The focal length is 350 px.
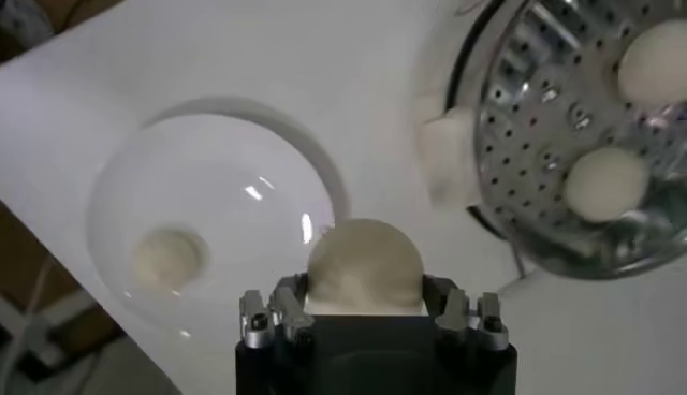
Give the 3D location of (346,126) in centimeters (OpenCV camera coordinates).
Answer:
(-0.2, -9.7, 47.1)

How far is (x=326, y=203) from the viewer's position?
1.596 ft

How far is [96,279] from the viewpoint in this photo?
48.1 centimetres

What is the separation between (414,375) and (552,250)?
0.298 m

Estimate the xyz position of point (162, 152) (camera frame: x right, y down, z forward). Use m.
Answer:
(-0.231, -0.057, 0.437)

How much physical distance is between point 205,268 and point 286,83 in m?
0.281

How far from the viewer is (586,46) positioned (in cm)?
33.8

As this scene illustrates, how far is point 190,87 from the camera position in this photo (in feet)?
1.398

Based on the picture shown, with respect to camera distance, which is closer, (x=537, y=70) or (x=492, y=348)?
(x=492, y=348)

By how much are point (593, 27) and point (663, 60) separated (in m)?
0.067

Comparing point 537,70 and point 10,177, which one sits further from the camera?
point 10,177

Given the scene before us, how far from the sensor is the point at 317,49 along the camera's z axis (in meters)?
0.436

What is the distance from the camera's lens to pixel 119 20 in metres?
0.394

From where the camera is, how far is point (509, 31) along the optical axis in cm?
27.0

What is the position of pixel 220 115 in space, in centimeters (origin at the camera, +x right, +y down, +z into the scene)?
(-16.0, -10.5, 44.1)

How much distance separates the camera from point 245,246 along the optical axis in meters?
0.498

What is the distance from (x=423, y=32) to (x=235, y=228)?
36.1cm

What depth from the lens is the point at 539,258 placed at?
0.326 m

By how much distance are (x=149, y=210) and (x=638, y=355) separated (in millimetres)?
847

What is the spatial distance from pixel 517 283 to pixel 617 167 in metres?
0.296

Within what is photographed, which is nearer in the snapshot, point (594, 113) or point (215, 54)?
point (594, 113)

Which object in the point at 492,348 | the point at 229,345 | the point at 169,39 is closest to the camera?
the point at 492,348

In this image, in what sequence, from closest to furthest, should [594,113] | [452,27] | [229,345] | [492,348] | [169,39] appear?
[492,348] < [594,113] < [169,39] < [452,27] < [229,345]
